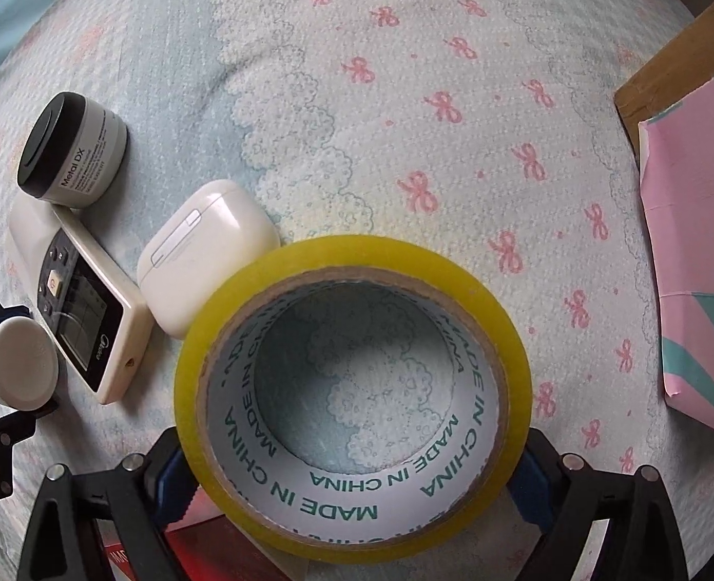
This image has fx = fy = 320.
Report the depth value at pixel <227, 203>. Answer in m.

Depth: 0.097 m.

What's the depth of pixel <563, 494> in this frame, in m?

Looks like 0.055 m.

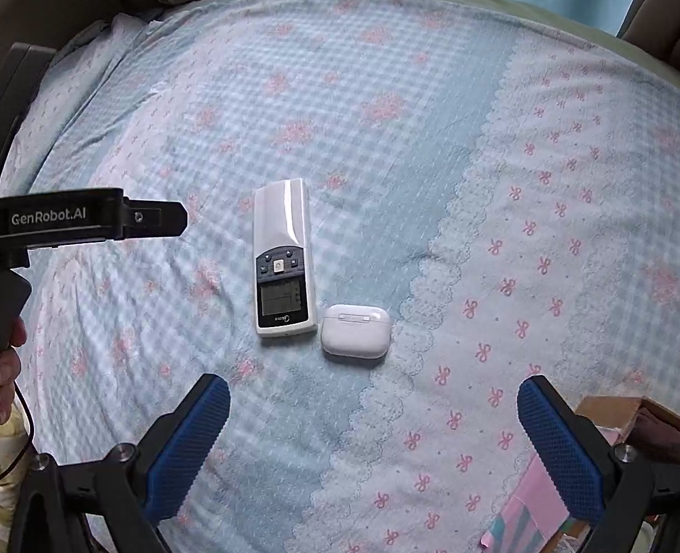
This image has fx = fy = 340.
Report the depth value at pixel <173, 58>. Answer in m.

Depth: 0.537 m.

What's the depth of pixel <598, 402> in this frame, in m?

Looks like 0.186 m.

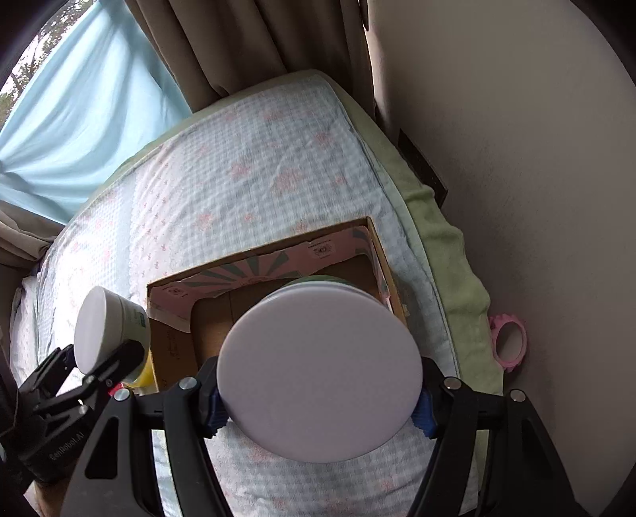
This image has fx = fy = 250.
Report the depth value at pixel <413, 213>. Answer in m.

Depth: 0.342 m.

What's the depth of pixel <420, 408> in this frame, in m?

Looks like 0.072 m.

